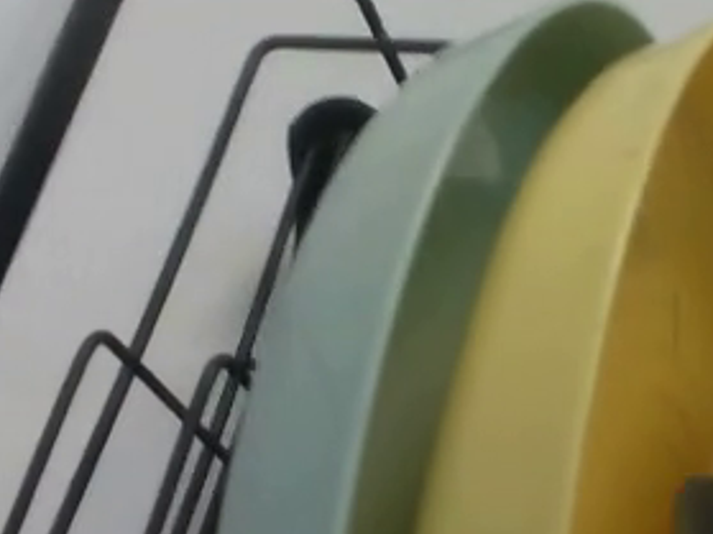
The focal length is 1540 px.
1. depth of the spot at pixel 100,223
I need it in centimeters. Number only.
47.4
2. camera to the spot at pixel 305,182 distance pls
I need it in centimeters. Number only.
42.7
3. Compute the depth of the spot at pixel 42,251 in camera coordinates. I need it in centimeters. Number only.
47.6
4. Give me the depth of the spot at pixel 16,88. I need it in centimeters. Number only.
50.3
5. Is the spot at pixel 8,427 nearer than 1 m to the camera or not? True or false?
True.
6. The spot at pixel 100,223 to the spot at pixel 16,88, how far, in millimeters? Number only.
61
